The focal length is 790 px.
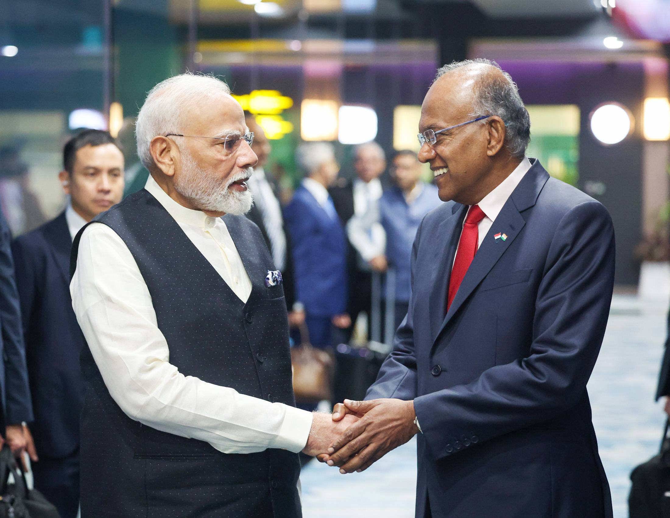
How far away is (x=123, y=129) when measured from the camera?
3.99 m

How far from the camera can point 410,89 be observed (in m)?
12.8

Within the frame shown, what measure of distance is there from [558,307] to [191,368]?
859 mm

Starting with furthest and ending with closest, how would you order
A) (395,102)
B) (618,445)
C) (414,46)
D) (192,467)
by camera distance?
(414,46)
(395,102)
(618,445)
(192,467)

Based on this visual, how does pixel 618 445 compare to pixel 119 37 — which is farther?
pixel 618 445

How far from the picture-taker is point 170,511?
6.11ft

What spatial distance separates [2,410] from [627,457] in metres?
3.92

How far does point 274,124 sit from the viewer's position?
697cm

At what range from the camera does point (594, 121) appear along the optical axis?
15.4 meters

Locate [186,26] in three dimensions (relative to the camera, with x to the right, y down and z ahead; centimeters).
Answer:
(-86, -135, 460)

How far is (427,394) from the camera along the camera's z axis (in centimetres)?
189

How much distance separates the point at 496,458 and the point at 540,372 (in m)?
0.24

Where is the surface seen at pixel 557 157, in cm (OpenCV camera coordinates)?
(440, -201, 1575)

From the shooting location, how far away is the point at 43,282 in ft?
9.61

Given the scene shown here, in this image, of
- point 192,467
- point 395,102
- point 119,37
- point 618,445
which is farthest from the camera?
point 395,102

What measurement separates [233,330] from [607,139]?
47.7 ft

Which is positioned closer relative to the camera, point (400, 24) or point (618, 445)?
point (618, 445)

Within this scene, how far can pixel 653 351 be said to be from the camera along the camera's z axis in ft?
29.6

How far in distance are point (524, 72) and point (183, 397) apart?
15.1m

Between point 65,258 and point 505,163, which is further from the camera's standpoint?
point 65,258

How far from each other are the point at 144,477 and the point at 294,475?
41cm

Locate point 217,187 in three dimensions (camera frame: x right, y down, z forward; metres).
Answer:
(-0.30, -0.19, 2.05)

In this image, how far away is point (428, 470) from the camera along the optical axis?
76.7 inches
